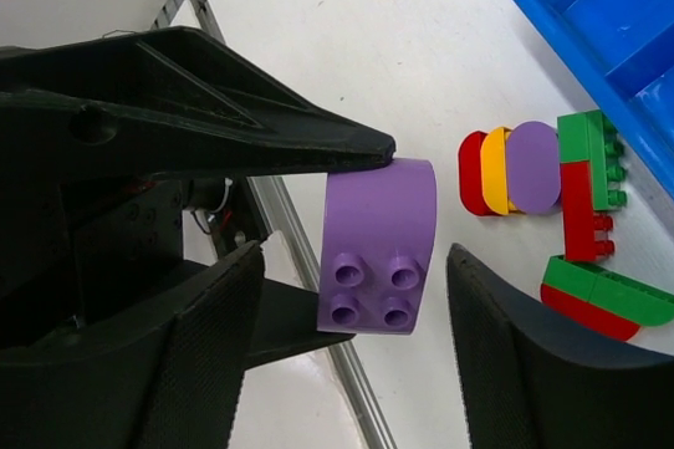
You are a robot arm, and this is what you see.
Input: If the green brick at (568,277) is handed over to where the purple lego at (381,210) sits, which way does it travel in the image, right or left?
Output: Left
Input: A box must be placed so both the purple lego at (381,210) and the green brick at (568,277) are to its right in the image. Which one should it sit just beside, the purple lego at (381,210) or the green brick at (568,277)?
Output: The purple lego
